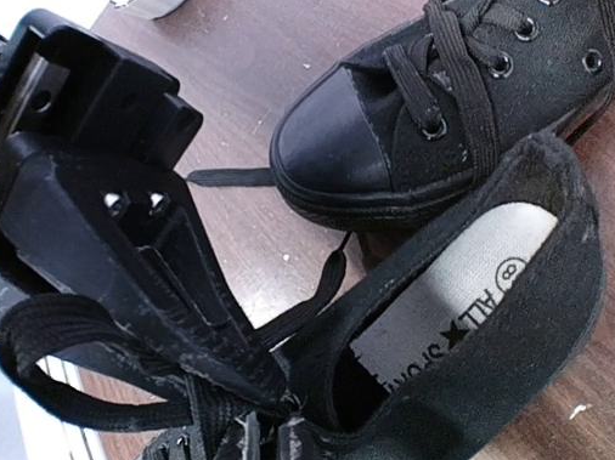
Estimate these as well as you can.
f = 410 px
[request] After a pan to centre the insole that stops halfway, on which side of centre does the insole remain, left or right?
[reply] right
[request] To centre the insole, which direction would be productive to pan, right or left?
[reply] right
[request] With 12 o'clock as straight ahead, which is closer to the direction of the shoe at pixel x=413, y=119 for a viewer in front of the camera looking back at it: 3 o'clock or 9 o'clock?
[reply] 9 o'clock
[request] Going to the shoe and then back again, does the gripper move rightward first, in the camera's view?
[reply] yes
